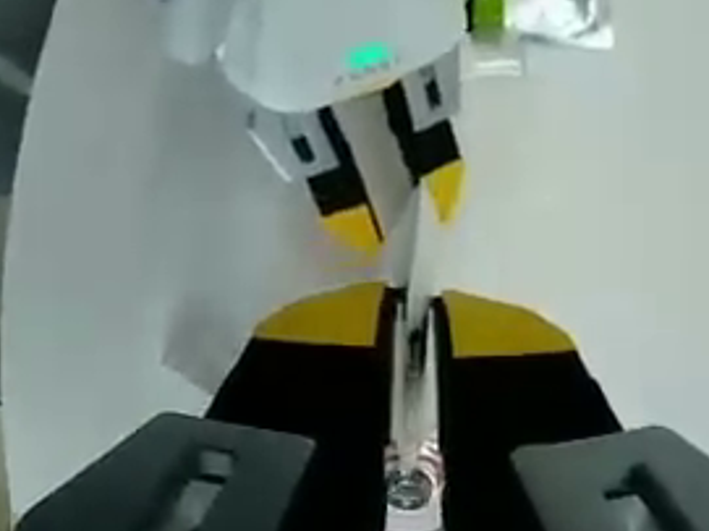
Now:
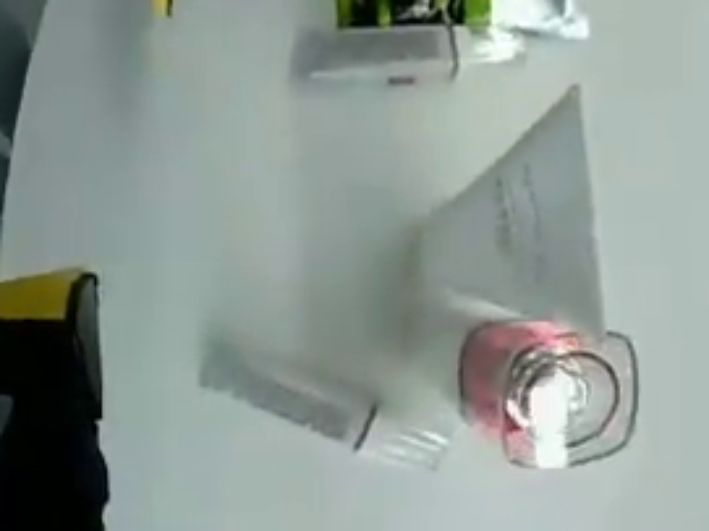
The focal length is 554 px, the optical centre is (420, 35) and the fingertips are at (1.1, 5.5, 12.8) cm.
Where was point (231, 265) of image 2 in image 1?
[208, 254]
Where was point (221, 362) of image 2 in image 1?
[184, 345]
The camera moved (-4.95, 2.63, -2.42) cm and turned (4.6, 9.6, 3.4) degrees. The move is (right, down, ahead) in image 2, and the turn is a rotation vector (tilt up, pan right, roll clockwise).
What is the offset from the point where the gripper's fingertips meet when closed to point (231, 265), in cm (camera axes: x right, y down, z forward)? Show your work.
Match in image 1: (208, 254)
Lens distortion: large, but it mostly cancels out here
Corrected for the turn = (208, 254) rotated by (-4.6, -9.6, -3.4) degrees = (99, 346)
Parallax in x = 99 − 231 = -132 px
Pixels from centre = 99 − 420 = -321 px
Depth = (focal length × move right − pixels from centre × move ahead) ÷ parallax = (554 × (-4.95) − (-321) × (-2.42)) ÷ (-132) = (-2742.3 − 776.82) ÷ (-132) = -3519.12 ÷ (-132) = 26.7 cm
Right of the camera ≈ -10.1 cm
Down from the camera ≈ 12.4 cm
From the fingertips = (right, down, depth) − fingertips = (-10.1, 12.4, 26.7) − (1.1, 5.5, 12.8) = (-11.2, 6.9, 13.9) cm
Between the fingers? no
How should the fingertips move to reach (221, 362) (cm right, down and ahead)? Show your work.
Match in image 1: (184, 345)
Lens distortion: too large to triangulate
Estimated depth ≈ 21.8 cm
Right of the camera ≈ -9.5 cm
Down from the camera ≈ 15.6 cm
From the fingertips = (right, down, depth) − fingertips = (-9.5, 15.6, 21.8) − (1.1, 5.5, 12.8) = (-10.6, 10.1, 9.0) cm
Between the fingers? no
